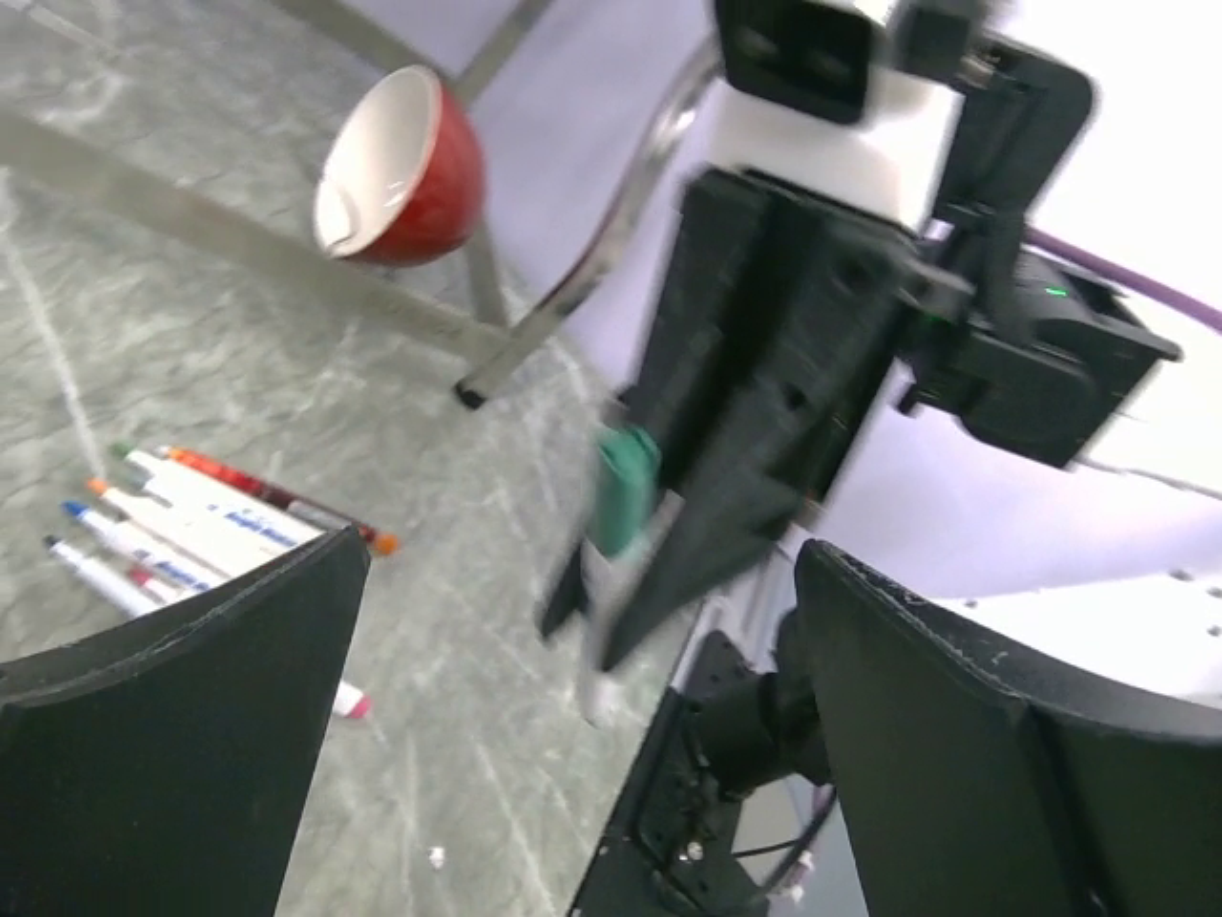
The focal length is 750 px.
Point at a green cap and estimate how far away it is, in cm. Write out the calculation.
Location: (631, 457)
Opposite edges: (618, 554), (631, 428)
Span in pixels = √((631 - 618)² + (554 - 428)²) = 127 px
True span ≈ 2.8 cm
Depth = focal length × true span / span in pixels = 750 × 2.8 / 127 = 16.5 cm
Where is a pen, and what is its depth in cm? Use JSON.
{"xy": [281, 497], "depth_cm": 35.9}
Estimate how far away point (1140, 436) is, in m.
0.282
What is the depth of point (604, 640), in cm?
17.8
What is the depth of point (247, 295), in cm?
42.2
